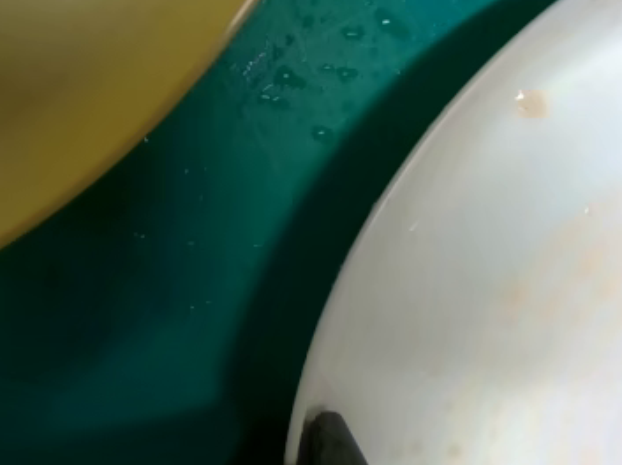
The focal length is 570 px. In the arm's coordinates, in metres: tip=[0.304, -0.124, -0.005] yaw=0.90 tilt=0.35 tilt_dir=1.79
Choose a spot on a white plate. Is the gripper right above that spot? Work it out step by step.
White plate: at (580, 367)
Going straight down, the gripper lands at: (286, 435)
Error right in the image ≈ 0.056 m
Error up in the image ≈ 0.008 m
Image right, in the arm's axes = (cos(yaw), sin(yaw)) = (cos(0.90), sin(0.90)) = (0.622, 0.783)
Image up, in the arm's axes = (-sin(yaw), cos(yaw)) = (-0.783, 0.622)
Move = error right × image right + error up × image up = 0.056 × (0.622, 0.783) + 0.008 × (-0.783, 0.622) = (0.029, 0.049) m
New position = tip + move = (0.304, -0.124) + (0.029, 0.049) = (0.333, -0.075) m
Distance to move = √(0.029² + 0.049²) = 0.057 m
Lined up (within 0.02 m)? 0.057 ≥ 0.02, so no
